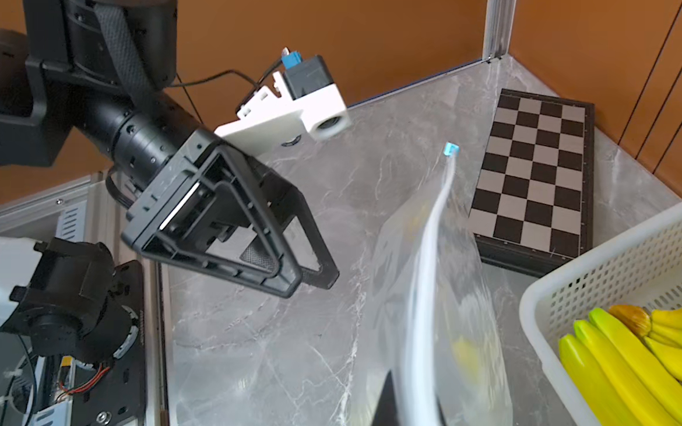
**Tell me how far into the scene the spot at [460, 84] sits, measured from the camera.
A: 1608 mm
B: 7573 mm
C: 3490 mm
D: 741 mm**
D

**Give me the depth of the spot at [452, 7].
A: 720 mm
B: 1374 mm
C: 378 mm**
A

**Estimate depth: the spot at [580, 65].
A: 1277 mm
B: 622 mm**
B

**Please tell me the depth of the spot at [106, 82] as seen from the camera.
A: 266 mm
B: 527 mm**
A

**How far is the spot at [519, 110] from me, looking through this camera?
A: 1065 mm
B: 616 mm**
B

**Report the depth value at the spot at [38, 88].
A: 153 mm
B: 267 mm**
B

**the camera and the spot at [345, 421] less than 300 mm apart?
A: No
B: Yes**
A

